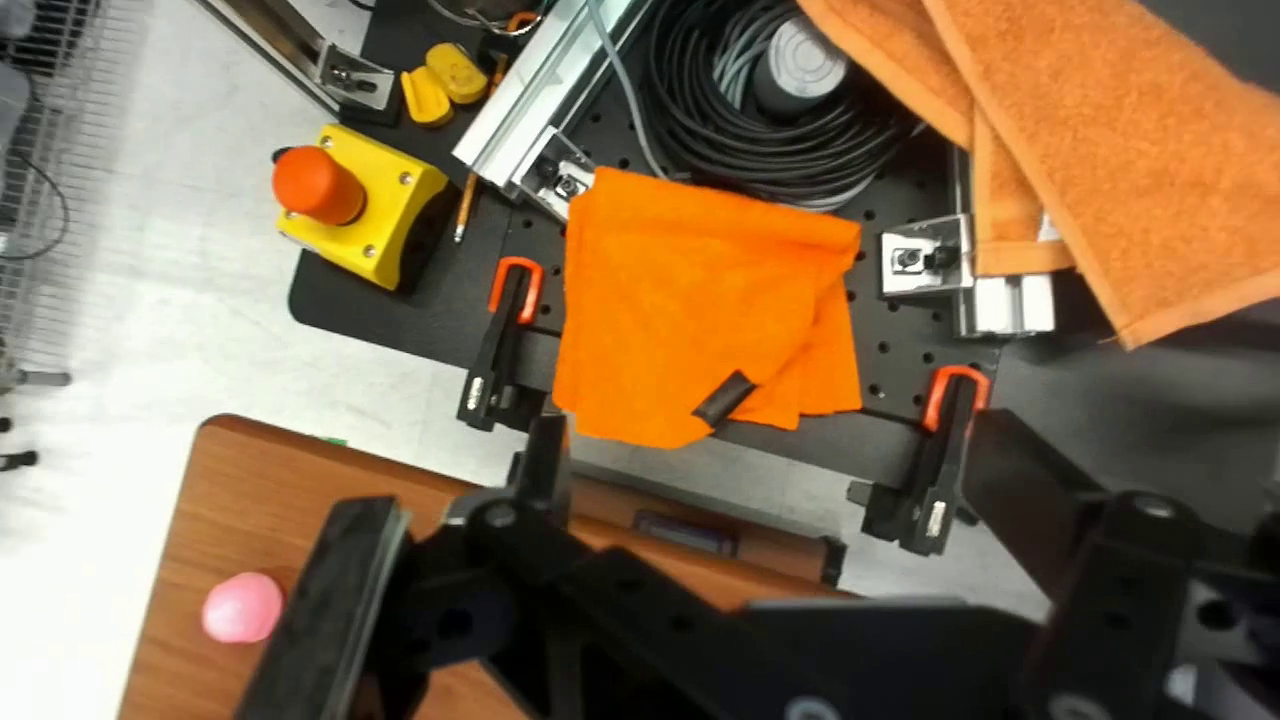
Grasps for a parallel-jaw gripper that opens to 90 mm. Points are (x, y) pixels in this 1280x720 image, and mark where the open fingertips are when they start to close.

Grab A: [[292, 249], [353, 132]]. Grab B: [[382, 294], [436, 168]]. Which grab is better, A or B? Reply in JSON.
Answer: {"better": "A", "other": "misses"}

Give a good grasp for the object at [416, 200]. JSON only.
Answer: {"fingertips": [[306, 263], [356, 127]]}

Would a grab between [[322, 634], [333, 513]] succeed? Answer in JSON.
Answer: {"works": false, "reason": "misses"}

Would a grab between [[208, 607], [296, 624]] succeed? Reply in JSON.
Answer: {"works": true}

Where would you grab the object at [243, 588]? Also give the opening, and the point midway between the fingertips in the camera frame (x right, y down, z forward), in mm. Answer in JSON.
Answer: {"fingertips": [[241, 557], [267, 653]], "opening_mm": 63, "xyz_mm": [-244, 156, 468]}

